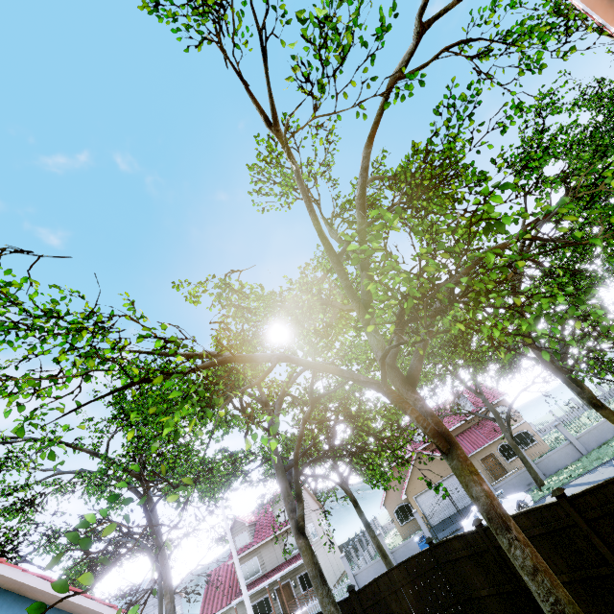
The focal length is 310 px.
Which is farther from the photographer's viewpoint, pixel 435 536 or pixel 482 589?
pixel 435 536

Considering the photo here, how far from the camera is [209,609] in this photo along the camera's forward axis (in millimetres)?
29578

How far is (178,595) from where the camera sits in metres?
39.8

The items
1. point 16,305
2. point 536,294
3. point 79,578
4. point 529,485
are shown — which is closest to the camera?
point 79,578

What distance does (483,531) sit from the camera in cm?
938

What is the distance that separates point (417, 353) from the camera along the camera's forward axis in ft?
24.3

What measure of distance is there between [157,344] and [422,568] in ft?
41.6

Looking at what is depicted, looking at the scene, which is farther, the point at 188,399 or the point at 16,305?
the point at 16,305

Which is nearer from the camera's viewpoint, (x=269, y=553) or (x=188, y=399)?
(x=188, y=399)

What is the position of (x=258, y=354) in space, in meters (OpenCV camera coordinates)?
(-0.99, 0.97, 6.29)

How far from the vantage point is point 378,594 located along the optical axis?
35.4ft

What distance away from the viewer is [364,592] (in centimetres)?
1094

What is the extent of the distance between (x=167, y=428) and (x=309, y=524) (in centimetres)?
3427

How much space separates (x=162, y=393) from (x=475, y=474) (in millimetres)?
10195

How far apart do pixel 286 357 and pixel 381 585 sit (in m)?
10.3

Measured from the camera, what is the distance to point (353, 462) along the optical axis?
41.4 feet

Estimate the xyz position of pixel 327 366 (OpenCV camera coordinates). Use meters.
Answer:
(0.45, 1.31, 6.72)

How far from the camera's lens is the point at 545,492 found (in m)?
19.9

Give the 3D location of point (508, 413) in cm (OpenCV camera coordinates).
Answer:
(1551, 822, 2358)

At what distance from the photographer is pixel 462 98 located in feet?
20.9

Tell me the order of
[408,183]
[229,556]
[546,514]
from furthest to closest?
[229,556] → [546,514] → [408,183]

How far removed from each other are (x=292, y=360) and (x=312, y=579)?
9201mm

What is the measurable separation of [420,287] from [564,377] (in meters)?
13.3
